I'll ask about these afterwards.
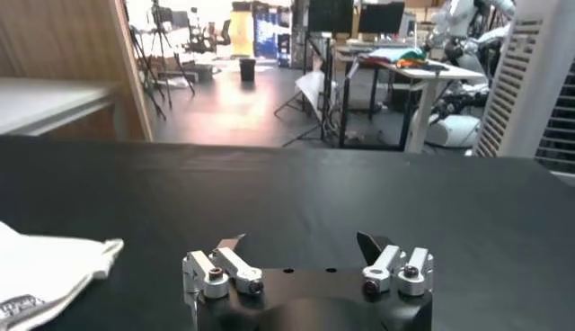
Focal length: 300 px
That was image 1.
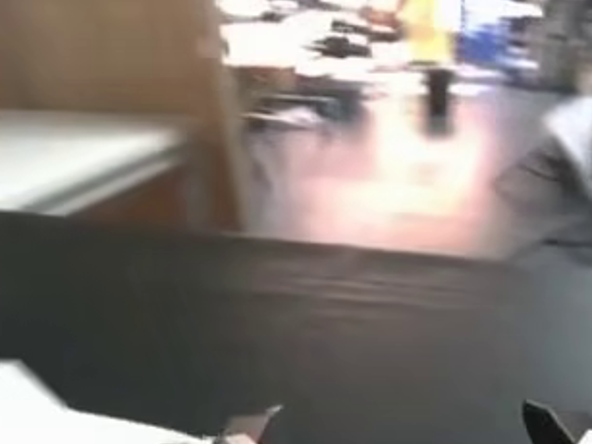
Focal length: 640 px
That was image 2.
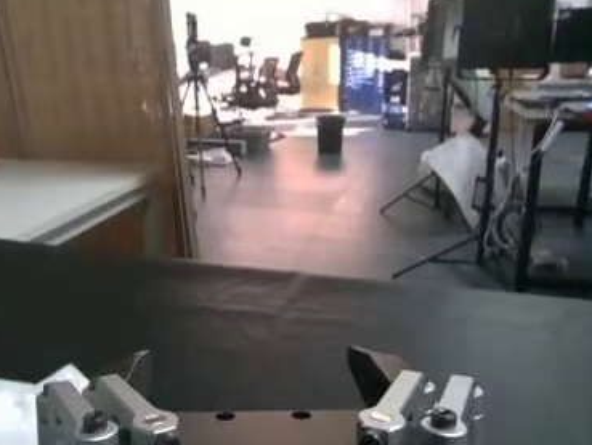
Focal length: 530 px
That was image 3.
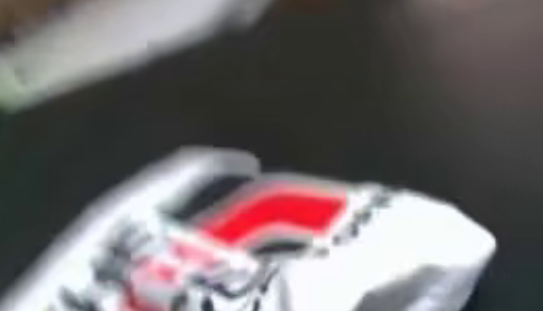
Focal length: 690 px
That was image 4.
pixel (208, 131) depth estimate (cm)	45
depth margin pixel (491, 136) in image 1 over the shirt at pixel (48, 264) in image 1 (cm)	85
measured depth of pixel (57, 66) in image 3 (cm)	145
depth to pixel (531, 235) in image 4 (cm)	25
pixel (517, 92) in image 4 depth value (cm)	32
